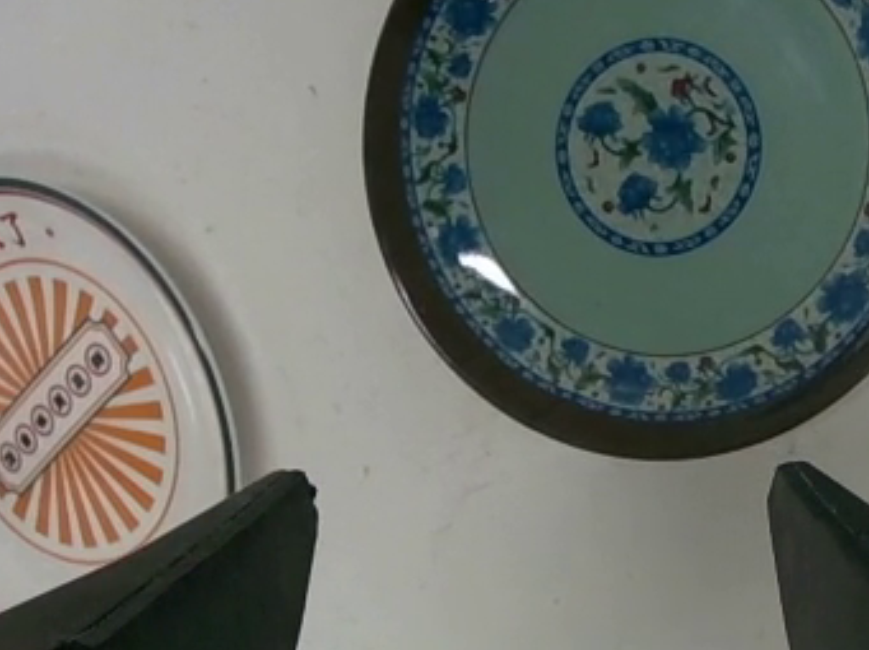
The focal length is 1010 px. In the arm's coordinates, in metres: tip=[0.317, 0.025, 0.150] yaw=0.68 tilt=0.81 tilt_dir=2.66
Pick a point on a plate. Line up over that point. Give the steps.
Plate: at (36, 381)
Spot straight below the gripper: (728, 368)
Error right in the image: about -0.251 m
Error up in the image: about -0.018 m
Image right, in the arm's axes = (cos(yaw), sin(yaw)) = (cos(0.68), sin(0.68)) = (0.778, 0.629)
Image up, in the arm's axes = (-sin(yaw), cos(yaw)) = (-0.629, 0.778)
Move = error right * image right + error up * image up = -0.251 * (0.778, 0.629) + (-0.018) * (-0.629, 0.778) = (-0.184, -0.172) m
Target = tip + move = (0.317, 0.025) + (-0.184, -0.172) = (0.133, -0.147) m
Distance to move = sqrt((-0.184)^2 + (-0.172)^2) = 0.252 m
Lined up before moving (within 0.02 m)? 0.252 >= 0.02, so no
